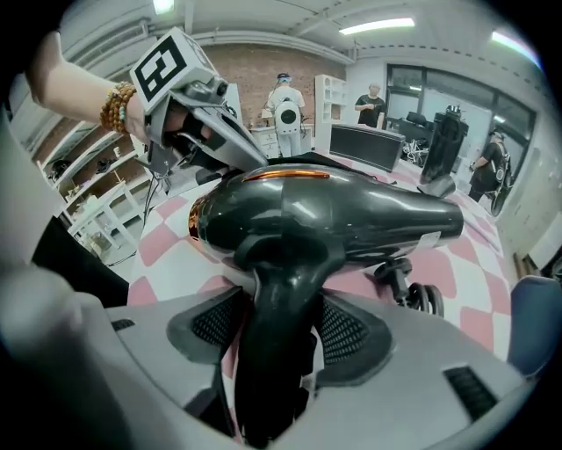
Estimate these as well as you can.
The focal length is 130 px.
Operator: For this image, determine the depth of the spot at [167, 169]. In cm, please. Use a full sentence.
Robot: Along the camera's viewing axis, the spot at [167, 169] is 13.7 centimeters out.
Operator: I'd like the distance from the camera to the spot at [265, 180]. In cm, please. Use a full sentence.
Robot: Measured from the camera, the spot at [265, 180] is 6.8 centimeters away.
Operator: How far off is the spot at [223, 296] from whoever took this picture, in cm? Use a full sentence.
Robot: The range from the camera to the spot at [223, 296] is 8.4 centimeters.
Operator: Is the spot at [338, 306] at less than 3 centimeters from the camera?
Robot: no
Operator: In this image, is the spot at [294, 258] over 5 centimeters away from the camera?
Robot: yes
